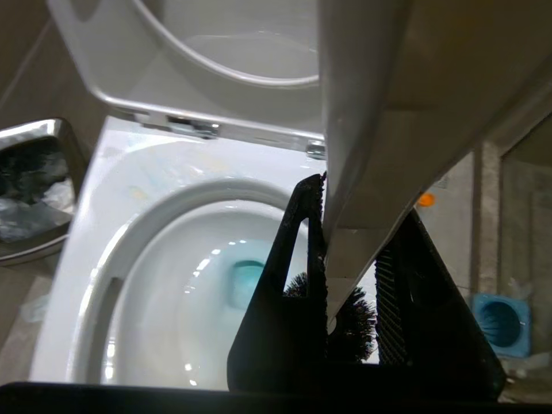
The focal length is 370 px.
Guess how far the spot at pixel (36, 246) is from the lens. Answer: 0.592 metres
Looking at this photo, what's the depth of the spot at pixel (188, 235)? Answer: 0.539 metres
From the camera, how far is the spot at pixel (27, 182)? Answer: 0.689 metres
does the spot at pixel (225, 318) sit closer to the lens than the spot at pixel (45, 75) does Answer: yes
